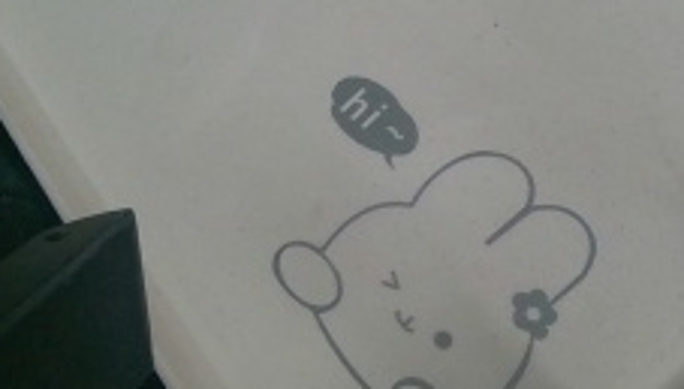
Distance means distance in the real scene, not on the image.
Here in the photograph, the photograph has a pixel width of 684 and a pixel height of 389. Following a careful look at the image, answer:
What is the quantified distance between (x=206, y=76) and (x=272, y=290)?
7.4 cm

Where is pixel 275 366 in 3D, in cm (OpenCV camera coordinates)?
(-1.6, 4.3, 16.5)

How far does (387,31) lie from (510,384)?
0.11m

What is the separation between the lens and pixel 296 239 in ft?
0.59

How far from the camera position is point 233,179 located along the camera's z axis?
7.47 inches

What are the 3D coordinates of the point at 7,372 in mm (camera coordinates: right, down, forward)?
(-31, 17, 65)

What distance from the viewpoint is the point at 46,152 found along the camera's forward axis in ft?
0.65

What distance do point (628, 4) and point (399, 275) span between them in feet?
0.37

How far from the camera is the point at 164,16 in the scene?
0.22m

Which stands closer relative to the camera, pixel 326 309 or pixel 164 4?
pixel 326 309

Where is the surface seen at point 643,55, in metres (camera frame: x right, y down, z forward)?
(0.090, -0.042, 0.187)

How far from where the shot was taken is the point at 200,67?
209 mm

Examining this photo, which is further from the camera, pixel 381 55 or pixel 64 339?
pixel 381 55

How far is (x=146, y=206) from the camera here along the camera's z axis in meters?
0.19

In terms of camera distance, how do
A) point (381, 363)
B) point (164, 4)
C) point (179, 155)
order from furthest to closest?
point (164, 4)
point (179, 155)
point (381, 363)

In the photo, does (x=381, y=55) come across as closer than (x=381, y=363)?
No

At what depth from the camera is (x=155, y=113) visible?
0.669 feet

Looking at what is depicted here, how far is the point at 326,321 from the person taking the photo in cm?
16.8

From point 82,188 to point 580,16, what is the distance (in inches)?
6.17

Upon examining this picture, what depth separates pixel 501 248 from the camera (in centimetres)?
16.9

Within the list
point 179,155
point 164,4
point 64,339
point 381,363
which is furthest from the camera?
point 164,4

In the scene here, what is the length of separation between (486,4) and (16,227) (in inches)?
6.23

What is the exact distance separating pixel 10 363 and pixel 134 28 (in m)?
0.17
